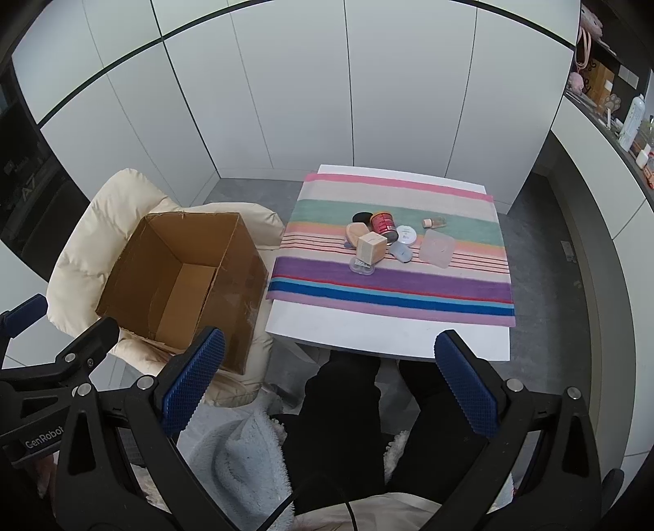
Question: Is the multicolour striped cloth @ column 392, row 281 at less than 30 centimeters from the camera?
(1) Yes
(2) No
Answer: 2

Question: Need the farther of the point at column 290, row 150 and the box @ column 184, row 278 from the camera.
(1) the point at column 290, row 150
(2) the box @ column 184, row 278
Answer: 1

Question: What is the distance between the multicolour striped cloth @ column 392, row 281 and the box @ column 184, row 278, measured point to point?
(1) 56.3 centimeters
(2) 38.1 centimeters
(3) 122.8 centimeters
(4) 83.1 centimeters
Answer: 1

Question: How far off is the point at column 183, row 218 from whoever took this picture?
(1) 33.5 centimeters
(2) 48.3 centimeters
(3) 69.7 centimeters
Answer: 2

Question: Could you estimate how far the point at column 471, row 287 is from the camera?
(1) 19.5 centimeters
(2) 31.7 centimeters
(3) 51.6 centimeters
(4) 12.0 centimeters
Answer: 3

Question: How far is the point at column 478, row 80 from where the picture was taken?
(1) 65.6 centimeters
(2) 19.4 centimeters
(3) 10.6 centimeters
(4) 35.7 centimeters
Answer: 1

